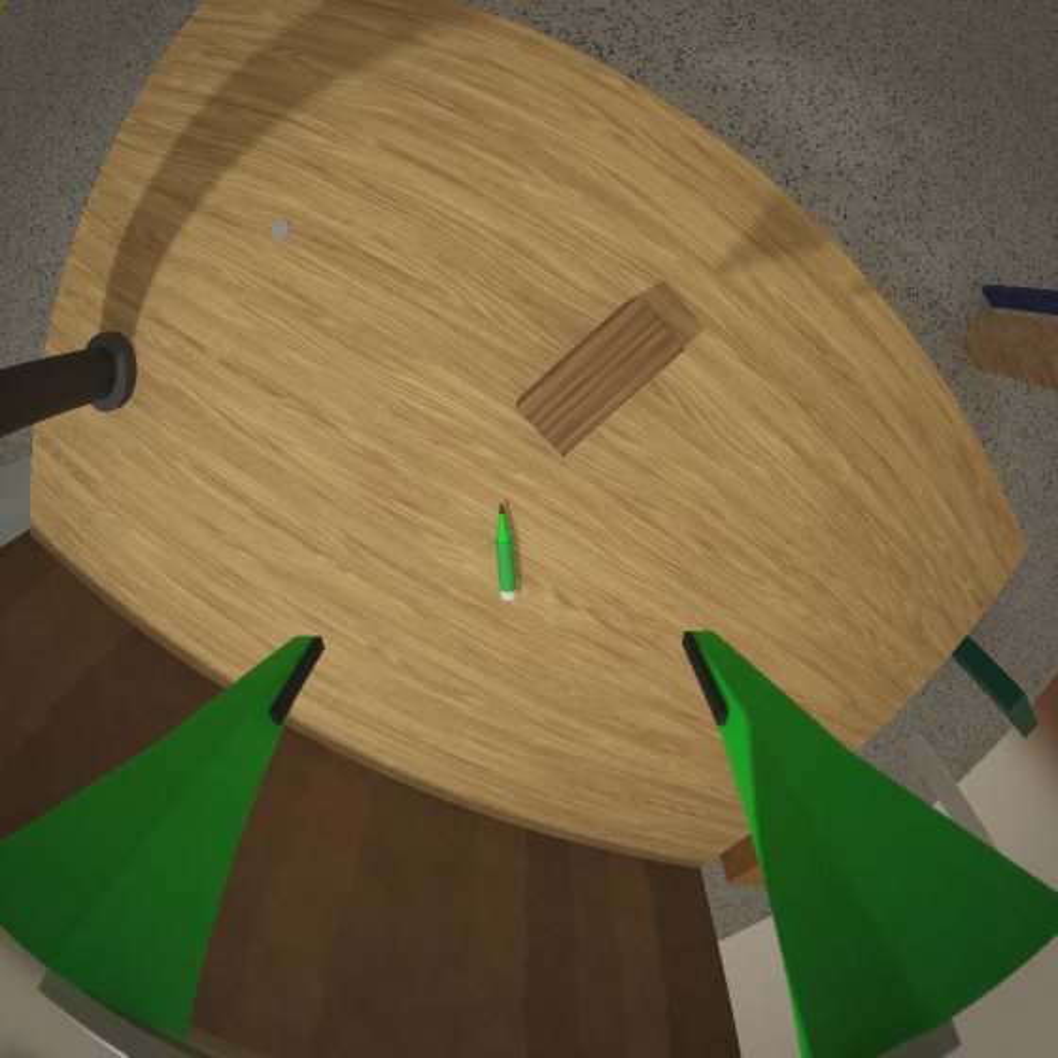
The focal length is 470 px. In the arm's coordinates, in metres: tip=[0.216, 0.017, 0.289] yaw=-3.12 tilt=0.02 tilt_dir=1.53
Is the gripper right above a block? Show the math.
Block: pixel (599, 375)
Going straight down, the gripper lands at: (522, 414)
Error right in the picture ≈ 0.060 m
Error up in the picture ≈ 0.037 m
Picture right, in the arm's axes = (cos(yaw), sin(yaw)) = (cos(-3.12), sin(-3.12)) = (-1.000, -0.022)
Picture up, in the arm's axes = (-sin(yaw), cos(yaw)) = (0.022, -1.000)
Move = error right × picture right + error up × picture up = 0.060 × (-1.000, -0.022) + 0.037 × (0.022, -1.000) = (-0.059, -0.038) m
New position = tip + move = (0.216, 0.017) + (-0.059, -0.038) = (0.157, -0.021) m
Distance to move = √((-0.059)² + (-0.038)²) = 0.070 m
Lined up (within 0.02 m)? 0.070 ≥ 0.02, so no
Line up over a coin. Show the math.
Coin: pixel (280, 229)
Going straight down, the gripper lands at: (522, 414)
Error right in the picture ≈ -0.209 m
Error up in the picture ≈ 0.192 m
Picture right, in the arm's axes = (cos(yaw), sin(yaw)) = (cos(-3.12), sin(-3.12)) = (-1.000, -0.022)
Picture up, in the arm's axes = (-sin(yaw), cos(yaw)) = (0.022, -1.000)
Move = error right × picture right + error up × picture up = -0.209 × (-1.000, -0.022) + 0.192 × (0.022, -1.000) = (0.213, -0.187) m
New position = tip + move = (0.216, 0.017) + (0.213, -0.187) = (0.429, -0.170) m
Distance to move = √(0.213² + (-0.187)²) = 0.283 m
Already lined up (within 0.02 m)? 0.283 ≥ 0.02, so no
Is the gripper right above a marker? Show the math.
Marker: pixel (505, 558)
Going straight down, the gripper lands at: (522, 414)
Error right in the picture ≈ -0.020 m
Error up in the picture ≈ -0.129 m
Picture right, in the arm's axes = (cos(yaw), sin(yaw)) = (cos(-3.12), sin(-3.12)) = (-1.000, -0.022)
Picture up, in the arm's axes = (-sin(yaw), cos(yaw)) = (0.022, -1.000)
Move = error right × picture right + error up × picture up = -0.020 × (-1.000, -0.022) + (-0.129) × (0.022, -1.000) = (0.017, 0.129) m
New position = tip + move = (0.216, 0.017) + (0.017, 0.129) = (0.233, 0.146) m
Distance to move = √(0.017² + 0.129²) = 0.130 m
Lined up (within 0.02 m)? 0.130 ≥ 0.02, so no
